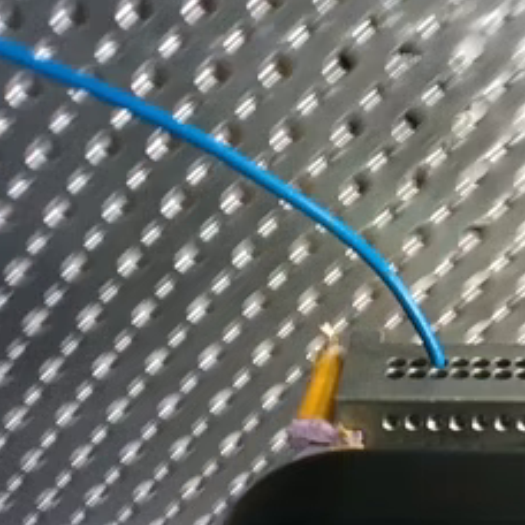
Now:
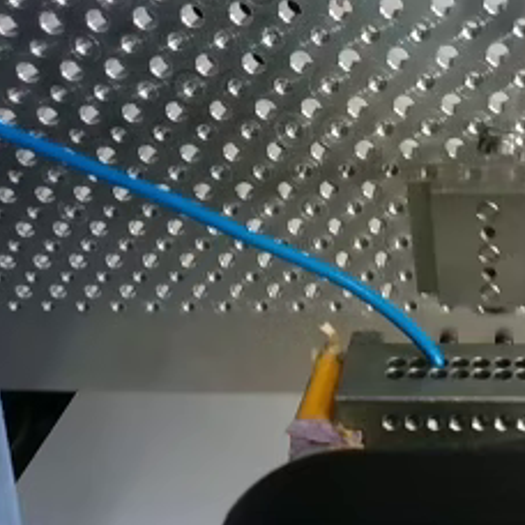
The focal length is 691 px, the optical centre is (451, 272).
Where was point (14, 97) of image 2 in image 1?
hidden
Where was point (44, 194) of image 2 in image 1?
hidden
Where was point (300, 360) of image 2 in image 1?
out of view
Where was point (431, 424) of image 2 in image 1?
moved
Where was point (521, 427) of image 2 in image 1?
moved
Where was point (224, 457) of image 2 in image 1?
out of view
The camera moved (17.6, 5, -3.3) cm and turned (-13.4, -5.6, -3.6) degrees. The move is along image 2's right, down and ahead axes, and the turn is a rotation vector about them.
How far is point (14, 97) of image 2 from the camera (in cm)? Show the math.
In image 1: hidden, so can't triangulate
Depth ≈ 30.6 cm
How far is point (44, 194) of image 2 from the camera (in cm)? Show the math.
In image 1: hidden, so can't triangulate
Depth ≈ 33.8 cm
